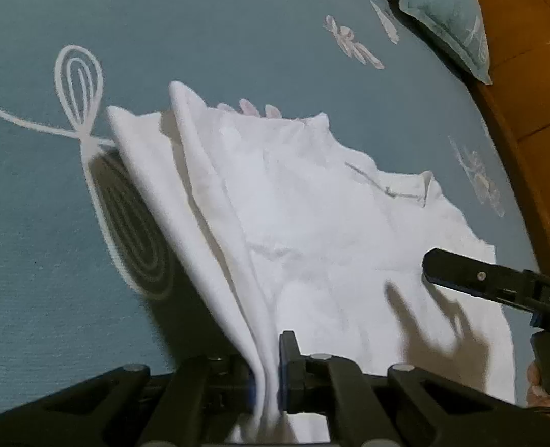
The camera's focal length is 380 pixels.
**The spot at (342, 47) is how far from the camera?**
Looks like 42 cm.

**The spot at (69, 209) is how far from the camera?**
Looks like 14 cm.

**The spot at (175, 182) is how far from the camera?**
Looks like 14 cm.

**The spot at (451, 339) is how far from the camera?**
Looks like 28 cm.

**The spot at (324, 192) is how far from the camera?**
Looks like 24 cm.

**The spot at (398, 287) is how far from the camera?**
Looks like 26 cm.

